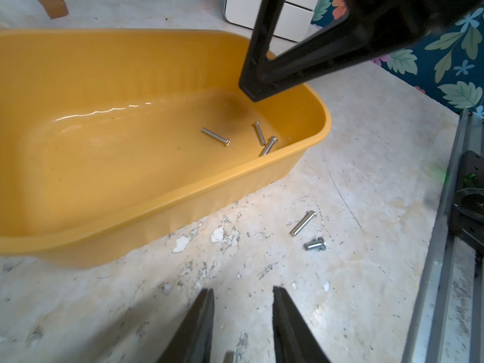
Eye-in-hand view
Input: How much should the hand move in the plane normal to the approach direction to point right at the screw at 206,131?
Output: Left 4.3 centimeters / up 3.5 centimeters.
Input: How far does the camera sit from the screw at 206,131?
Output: ~21.4 centimeters.
